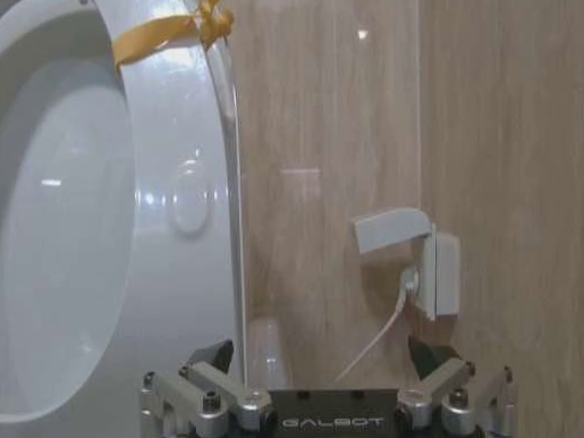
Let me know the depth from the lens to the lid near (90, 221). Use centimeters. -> ~37.1 cm
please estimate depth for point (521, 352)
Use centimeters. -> ~39.6 cm
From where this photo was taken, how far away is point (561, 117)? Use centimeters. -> ~34.7 cm
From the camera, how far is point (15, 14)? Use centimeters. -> ~37.1 cm
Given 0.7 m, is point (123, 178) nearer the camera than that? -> Yes
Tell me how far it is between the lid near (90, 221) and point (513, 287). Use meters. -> ~0.464 m
